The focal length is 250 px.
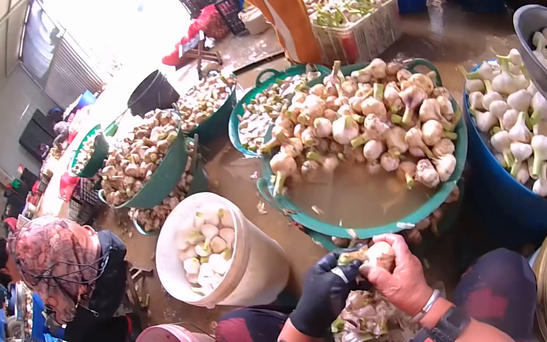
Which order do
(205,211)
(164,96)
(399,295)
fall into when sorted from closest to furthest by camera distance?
(399,295)
(205,211)
(164,96)

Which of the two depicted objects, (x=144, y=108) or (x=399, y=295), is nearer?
(x=399, y=295)

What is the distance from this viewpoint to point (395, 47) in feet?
3.90

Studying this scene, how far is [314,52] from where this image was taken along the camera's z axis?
1.10m

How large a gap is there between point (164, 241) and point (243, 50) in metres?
1.73

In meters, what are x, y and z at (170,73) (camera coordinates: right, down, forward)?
(-1.491, -1.356, 3.166)

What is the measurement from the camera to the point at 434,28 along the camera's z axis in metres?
1.19

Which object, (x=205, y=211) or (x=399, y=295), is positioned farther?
(x=205, y=211)

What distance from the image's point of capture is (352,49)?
1151mm

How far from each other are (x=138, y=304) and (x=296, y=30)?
5.047 feet

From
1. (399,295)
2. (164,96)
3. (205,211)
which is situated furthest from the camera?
(164,96)

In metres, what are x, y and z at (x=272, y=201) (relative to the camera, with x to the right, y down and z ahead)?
(-0.003, 0.069, 0.571)

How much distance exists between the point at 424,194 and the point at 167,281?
696mm

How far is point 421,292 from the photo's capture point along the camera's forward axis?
26.1cm

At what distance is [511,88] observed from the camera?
370 millimetres

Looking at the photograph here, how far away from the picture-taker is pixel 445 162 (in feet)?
1.38

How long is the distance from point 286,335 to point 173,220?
1.825 ft

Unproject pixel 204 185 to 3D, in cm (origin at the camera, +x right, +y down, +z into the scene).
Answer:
(-34.0, 6.6, 119.6)

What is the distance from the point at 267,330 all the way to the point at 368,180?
1.264 ft

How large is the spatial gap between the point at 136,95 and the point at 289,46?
45.19 inches

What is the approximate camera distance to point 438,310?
0.772ft

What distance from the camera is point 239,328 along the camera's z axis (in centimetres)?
38.2
